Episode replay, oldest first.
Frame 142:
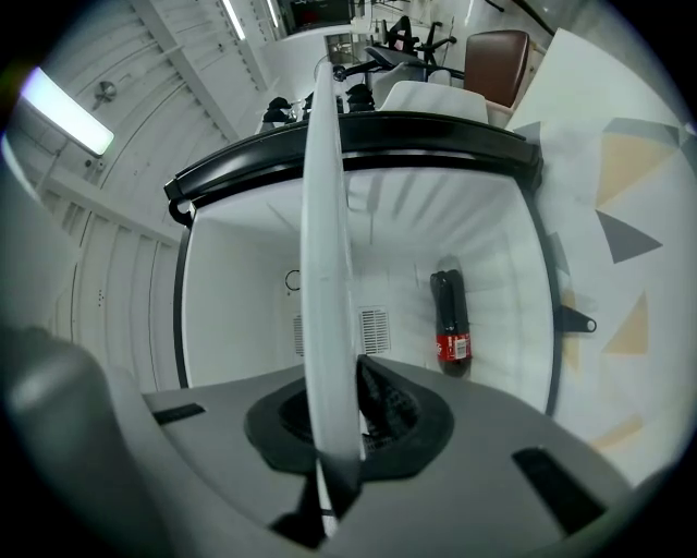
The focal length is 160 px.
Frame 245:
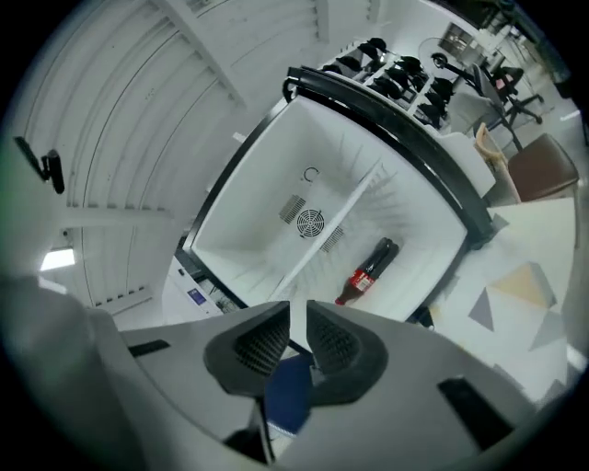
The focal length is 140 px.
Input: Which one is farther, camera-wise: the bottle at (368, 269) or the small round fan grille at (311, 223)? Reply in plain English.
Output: Measured from the camera, the farther of the bottle at (368, 269) and the small round fan grille at (311, 223) is the small round fan grille.
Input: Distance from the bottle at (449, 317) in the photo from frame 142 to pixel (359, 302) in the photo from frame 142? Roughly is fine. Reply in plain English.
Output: Between pixel (359, 302) in the photo from frame 142 and the bottle at (449, 317) in the photo from frame 142, the distance is 17 cm.
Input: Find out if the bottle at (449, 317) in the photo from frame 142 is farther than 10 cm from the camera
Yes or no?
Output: yes
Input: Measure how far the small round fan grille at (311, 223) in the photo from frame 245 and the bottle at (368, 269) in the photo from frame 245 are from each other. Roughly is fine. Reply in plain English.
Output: The small round fan grille at (311, 223) in the photo from frame 245 and the bottle at (368, 269) in the photo from frame 245 sit about 20 cm from each other.
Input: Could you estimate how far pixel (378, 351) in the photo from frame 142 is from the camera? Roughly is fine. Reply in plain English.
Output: The depth of pixel (378, 351) in the photo from frame 142 is 30 cm.
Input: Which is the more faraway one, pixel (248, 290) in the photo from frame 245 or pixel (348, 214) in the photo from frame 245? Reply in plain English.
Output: From the camera's viewpoint, the farther of pixel (248, 290) in the photo from frame 245 and pixel (348, 214) in the photo from frame 245 is pixel (348, 214) in the photo from frame 245.
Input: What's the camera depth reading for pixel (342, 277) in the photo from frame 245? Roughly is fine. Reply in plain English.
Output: Seen from the camera, pixel (342, 277) in the photo from frame 245 lies at a depth of 40 cm.
